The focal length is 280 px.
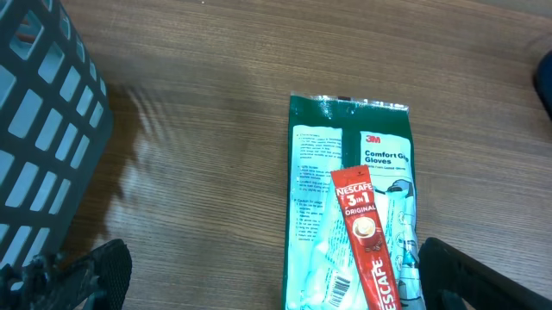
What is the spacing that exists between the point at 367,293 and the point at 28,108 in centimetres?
25.3

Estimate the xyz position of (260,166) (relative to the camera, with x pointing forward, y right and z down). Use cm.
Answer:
(28.6, -1.7, 1.1)

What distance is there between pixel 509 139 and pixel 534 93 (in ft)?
0.288

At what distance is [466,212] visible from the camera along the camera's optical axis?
0.965 feet

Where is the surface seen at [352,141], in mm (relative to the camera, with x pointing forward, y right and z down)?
(288, 77, -15)

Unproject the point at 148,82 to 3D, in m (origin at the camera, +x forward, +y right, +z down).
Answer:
(0.303, -0.140, -0.080)

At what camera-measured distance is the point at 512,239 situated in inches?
11.42

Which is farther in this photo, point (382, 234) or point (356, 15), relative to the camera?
point (356, 15)

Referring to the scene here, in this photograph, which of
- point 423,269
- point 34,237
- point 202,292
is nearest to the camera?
point 423,269

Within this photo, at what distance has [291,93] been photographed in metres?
0.318

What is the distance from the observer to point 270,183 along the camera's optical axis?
0.921ft

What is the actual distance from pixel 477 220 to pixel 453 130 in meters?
0.103

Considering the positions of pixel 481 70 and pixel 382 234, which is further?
pixel 481 70

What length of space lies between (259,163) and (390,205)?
134 mm

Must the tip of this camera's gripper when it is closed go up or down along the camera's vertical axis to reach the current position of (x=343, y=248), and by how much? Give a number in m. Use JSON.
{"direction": "down", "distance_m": 0.043}

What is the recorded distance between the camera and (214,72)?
316 millimetres

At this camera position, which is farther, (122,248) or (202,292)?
(202,292)

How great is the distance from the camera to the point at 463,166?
0.312 meters

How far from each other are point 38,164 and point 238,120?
172 mm

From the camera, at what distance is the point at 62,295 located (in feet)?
0.223

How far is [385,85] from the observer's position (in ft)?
1.103

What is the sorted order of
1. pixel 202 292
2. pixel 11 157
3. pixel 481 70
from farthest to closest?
pixel 481 70 → pixel 202 292 → pixel 11 157

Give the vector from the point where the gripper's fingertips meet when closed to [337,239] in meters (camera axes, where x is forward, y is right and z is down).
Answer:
(0.139, 0.051, 0.037)

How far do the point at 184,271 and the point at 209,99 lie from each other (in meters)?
0.174

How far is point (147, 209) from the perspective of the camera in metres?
0.260

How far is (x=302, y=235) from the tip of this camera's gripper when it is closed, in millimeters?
163

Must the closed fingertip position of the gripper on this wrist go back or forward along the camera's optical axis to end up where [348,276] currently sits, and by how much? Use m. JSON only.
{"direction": "forward", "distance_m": 0.126}
